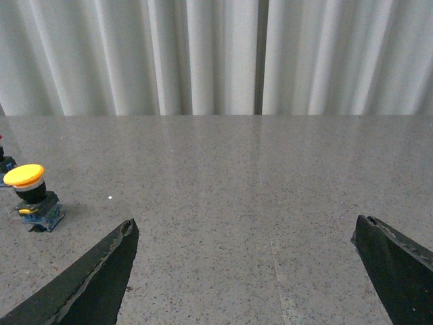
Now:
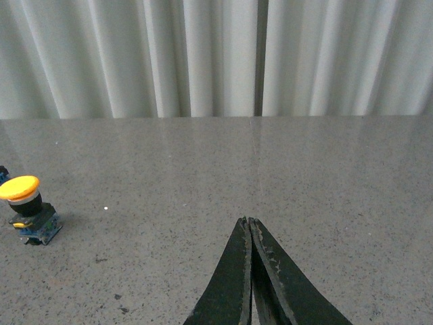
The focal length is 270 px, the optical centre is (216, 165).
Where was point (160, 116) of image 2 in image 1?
[162, 113]
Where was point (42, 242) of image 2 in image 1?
[46, 229]
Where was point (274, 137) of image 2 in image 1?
[273, 134]
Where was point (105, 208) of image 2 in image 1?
[110, 197]
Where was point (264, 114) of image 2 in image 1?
[264, 113]
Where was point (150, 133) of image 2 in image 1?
[152, 130]
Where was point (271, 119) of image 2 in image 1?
[271, 117]
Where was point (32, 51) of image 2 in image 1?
[38, 50]
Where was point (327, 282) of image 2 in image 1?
[322, 265]
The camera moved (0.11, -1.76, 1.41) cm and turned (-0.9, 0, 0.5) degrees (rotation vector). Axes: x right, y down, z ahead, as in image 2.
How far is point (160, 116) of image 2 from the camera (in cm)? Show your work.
In image 1: (162, 113)
Lens distortion: small
Corrected for the turn = (162, 113) rotated by (0.9, 0, -0.5) degrees = (161, 109)
Disparity in y = 109 - 116 = -7 px, too small to triangulate
Depth by eye ≈ 69.2 cm
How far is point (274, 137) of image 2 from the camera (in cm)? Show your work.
In image 1: (273, 134)
Lens distortion: small
Corrected for the turn = (273, 134) rotated by (0.9, 0, -0.5) degrees = (273, 129)
Disparity in y = 129 - 137 = -8 px, too small to triangulate
Depth by eye ≈ 55.4 cm
